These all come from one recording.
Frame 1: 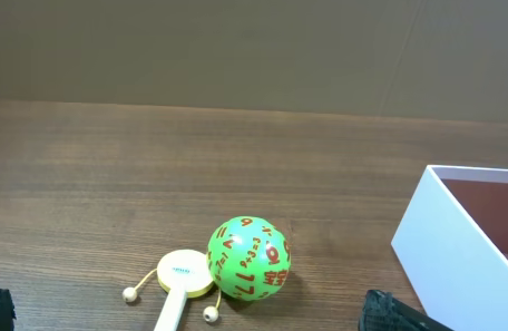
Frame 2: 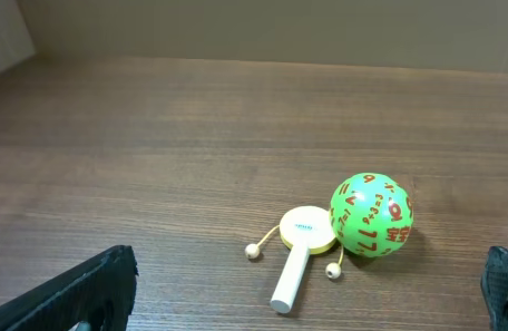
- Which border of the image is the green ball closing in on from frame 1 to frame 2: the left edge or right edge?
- right edge
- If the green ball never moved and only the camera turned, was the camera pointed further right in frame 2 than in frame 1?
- no
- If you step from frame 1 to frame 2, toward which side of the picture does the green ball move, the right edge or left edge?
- right edge
